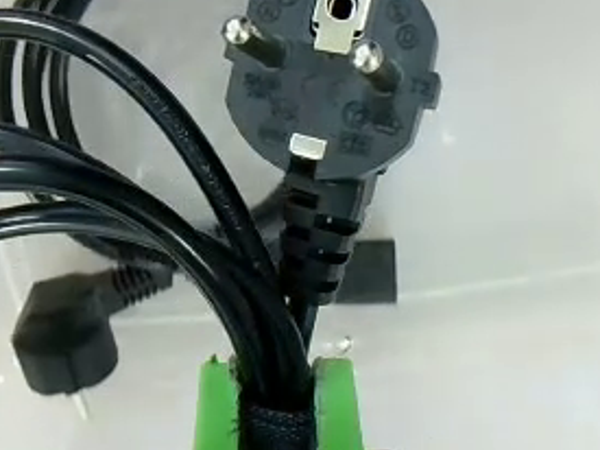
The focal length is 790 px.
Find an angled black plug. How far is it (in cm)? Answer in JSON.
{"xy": [68, 337], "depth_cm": 27.0}
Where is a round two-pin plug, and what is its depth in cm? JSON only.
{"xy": [330, 75], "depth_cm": 12.1}
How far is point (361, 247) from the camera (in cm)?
27.4
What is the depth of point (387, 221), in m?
0.293
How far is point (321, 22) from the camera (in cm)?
11.9
